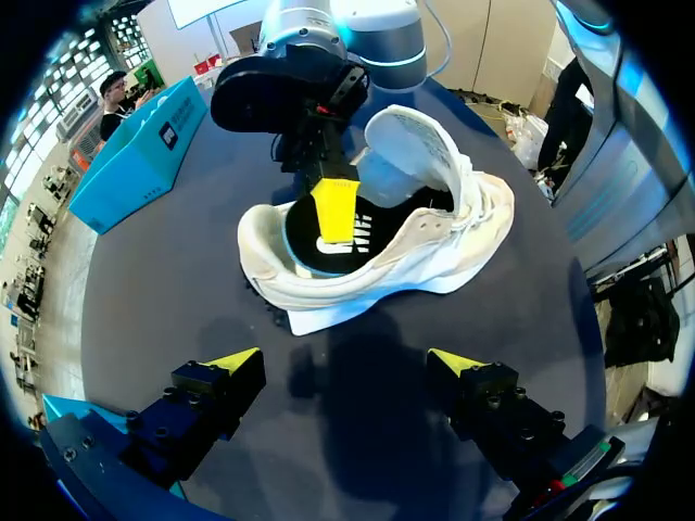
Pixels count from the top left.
The depth of the black insole at (x=342, y=248) is 0.158 metres.
The depth of the spot at (x=241, y=268) is 0.250 metres.
The depth of the spot at (x=438, y=297) is 0.219 metres.
The depth of the spot at (x=267, y=449) is 0.167 metres.
The depth of the spot at (x=374, y=98) is 0.388 metres.
The depth of the spot at (x=272, y=300) is 0.156 metres.
For the spot at (x=357, y=181) versus the spot at (x=337, y=450), closer to the camera is the spot at (x=357, y=181).
